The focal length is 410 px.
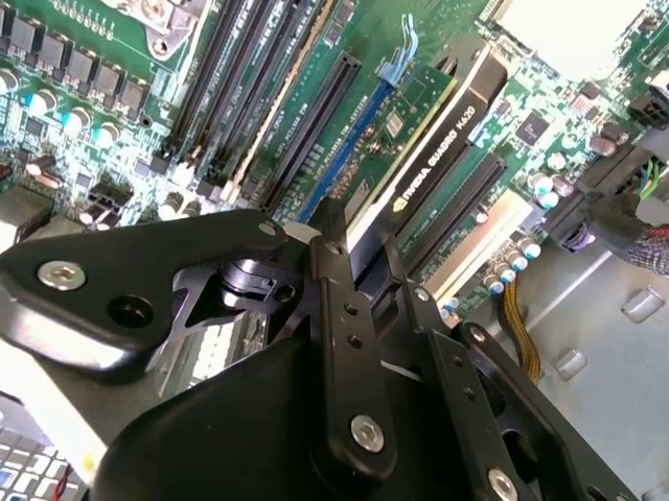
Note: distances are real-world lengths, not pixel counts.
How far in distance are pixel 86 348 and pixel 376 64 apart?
0.502ft

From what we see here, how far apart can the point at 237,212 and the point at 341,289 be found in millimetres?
35

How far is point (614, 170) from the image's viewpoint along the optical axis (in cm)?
18.3

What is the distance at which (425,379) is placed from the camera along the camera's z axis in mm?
90

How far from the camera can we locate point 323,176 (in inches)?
7.65

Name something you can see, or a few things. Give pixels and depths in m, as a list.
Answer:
- gpu (438, 136): 0.121 m

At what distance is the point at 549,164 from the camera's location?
19.5cm

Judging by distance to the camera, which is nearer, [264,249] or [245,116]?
[264,249]

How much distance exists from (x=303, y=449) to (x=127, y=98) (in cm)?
16.0

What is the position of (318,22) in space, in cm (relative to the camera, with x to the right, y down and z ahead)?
(-0.6, -8.9, 16.1)

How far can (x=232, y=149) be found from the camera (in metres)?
0.184

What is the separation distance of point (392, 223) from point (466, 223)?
0.091 metres

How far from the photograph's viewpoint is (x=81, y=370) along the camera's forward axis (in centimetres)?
6.2

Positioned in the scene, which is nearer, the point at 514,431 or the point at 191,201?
the point at 514,431

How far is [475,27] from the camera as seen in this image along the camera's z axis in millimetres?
165

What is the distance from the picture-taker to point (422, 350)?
98 mm

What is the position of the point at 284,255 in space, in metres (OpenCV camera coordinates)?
(-0.013, 0.002, 0.113)
